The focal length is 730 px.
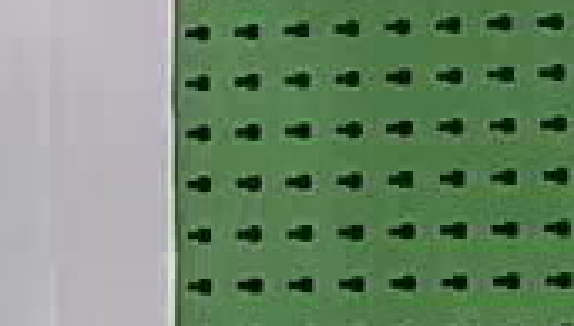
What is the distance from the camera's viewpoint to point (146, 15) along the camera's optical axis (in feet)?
2.431

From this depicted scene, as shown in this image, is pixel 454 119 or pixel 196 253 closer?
pixel 454 119

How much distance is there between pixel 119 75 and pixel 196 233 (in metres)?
0.170

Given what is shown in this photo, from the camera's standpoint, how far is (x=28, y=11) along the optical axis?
2.321 feet

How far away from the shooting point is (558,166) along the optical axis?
0.664 metres

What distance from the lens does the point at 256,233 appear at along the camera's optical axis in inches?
29.30

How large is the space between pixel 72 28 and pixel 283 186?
244 mm

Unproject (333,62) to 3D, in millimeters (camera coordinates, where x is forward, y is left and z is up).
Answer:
(718, -48, 100)

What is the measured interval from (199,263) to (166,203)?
0.222 ft

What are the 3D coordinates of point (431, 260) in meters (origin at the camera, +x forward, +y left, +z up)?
(0.694, -0.140, -0.094)

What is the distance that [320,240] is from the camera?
72.0 cm

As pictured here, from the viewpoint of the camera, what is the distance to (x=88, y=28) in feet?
2.381

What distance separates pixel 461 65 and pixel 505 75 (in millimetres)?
45

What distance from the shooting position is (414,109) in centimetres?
69.8

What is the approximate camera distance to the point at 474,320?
2.240 ft

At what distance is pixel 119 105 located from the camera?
0.734 m

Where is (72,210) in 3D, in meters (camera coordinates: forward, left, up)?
(0.721, 0.190, -0.042)

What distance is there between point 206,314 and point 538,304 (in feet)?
1.060

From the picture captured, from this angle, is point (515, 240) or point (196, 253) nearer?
point (515, 240)

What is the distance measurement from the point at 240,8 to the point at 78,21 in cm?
14.8
